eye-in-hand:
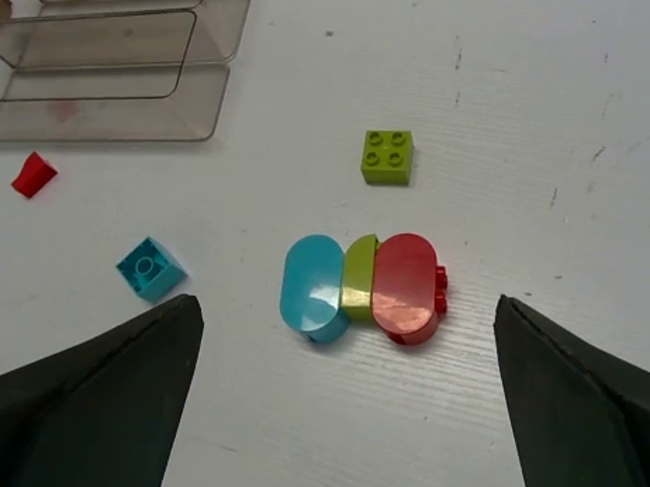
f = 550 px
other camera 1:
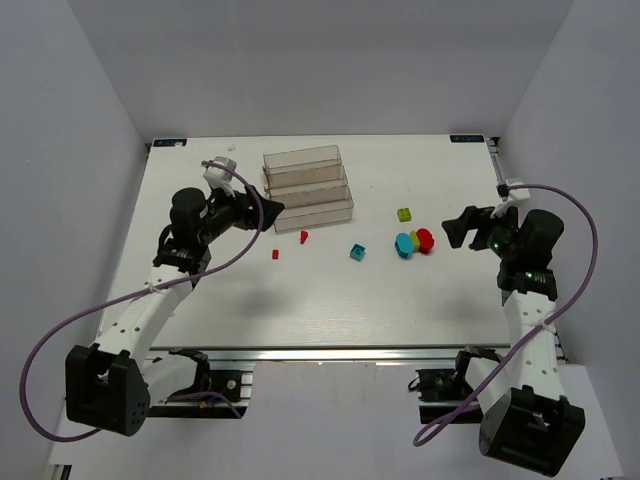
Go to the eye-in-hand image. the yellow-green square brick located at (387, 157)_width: 3.4 cm.
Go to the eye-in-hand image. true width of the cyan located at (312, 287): 3.8 cm.
